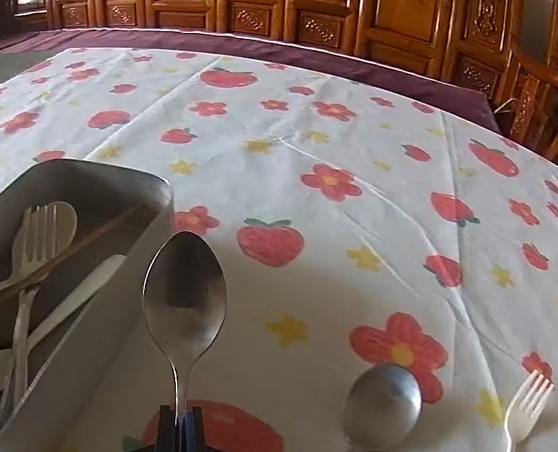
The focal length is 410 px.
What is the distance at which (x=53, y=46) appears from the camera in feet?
3.65

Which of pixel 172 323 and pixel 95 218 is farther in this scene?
pixel 95 218

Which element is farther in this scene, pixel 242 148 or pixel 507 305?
pixel 242 148

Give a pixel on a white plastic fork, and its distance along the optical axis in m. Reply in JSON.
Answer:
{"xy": [524, 395], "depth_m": 0.227}

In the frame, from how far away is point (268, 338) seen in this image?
0.787ft

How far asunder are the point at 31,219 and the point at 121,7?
1350mm

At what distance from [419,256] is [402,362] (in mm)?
106

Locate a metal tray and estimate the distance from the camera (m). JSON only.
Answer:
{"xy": [48, 422], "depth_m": 0.151}

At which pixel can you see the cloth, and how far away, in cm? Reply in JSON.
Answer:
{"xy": [313, 138], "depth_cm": 44.2}

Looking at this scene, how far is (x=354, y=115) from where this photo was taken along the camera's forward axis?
0.51 meters

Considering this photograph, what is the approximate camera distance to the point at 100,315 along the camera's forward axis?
0.610 feet

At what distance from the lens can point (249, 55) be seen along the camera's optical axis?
101.6 centimetres

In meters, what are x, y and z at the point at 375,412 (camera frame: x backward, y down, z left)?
(-0.201, 0.096, -0.057)

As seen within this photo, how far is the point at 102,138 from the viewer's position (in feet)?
1.33

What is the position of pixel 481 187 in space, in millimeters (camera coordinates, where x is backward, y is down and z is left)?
(-434, -57, -238)

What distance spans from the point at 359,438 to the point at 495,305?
17.4cm

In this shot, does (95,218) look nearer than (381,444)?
No

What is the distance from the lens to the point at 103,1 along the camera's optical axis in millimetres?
1275

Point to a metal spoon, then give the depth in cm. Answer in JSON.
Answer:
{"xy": [184, 290], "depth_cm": 13.6}

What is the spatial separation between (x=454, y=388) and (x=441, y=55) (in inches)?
44.46

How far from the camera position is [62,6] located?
131.0 cm
